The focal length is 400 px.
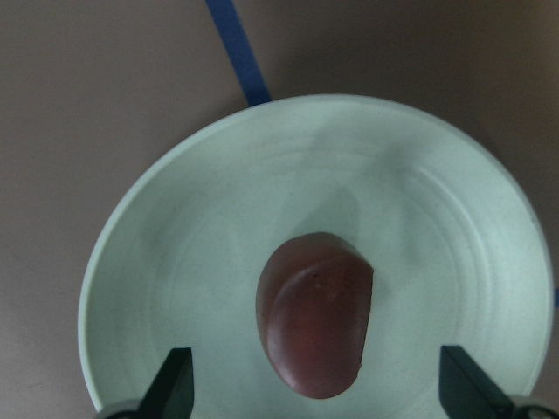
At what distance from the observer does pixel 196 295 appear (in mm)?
182

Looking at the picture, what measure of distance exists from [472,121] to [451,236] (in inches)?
2.06

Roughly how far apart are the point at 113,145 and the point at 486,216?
0.161 m

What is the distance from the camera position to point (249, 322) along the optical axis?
7.40 inches

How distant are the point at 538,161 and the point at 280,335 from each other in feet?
0.461

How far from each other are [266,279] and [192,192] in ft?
0.155

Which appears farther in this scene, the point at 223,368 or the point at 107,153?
the point at 223,368

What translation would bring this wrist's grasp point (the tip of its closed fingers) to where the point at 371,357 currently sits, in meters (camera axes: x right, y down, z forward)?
(0.031, 0.015, 0.037)

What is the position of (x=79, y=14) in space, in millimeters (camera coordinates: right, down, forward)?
(-79, -75, 156)

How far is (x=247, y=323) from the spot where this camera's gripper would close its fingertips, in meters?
0.040

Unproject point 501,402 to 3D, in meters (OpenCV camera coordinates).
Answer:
(0.060, 0.053, 0.110)

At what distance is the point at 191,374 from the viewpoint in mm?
145

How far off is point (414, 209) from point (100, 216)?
0.453ft

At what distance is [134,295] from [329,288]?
8.4 cm

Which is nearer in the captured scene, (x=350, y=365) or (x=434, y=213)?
(x=350, y=365)

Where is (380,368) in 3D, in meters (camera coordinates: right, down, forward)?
(0.048, 0.079, 0.200)

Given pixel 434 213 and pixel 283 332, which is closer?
pixel 283 332

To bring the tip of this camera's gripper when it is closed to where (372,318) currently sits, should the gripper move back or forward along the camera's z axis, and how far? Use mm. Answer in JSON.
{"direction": "forward", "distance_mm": 33}

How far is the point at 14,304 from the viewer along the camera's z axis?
0.591 ft

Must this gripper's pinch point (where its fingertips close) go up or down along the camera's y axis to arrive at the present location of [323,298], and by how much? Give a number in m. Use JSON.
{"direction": "up", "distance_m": 0.026}

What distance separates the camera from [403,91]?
0.172m

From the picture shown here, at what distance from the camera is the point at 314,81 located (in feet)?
0.553

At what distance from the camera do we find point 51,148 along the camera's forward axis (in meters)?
0.166

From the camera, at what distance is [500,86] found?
0.575 ft

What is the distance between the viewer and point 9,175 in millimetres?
167
